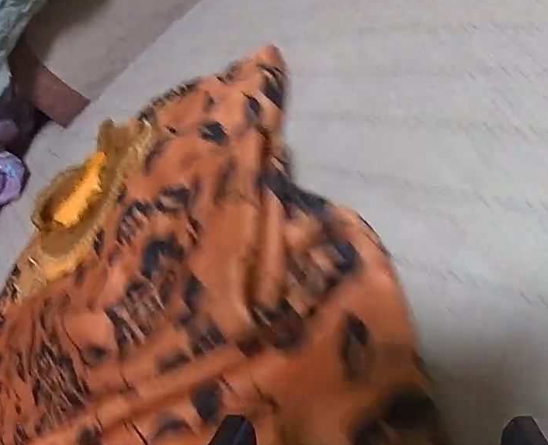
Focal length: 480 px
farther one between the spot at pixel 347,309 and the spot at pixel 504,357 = spot at pixel 347,309
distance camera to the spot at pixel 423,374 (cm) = 15.4
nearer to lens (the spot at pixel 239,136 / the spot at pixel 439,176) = spot at pixel 439,176
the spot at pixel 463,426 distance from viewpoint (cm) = 14.2
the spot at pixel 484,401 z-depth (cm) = 14.1
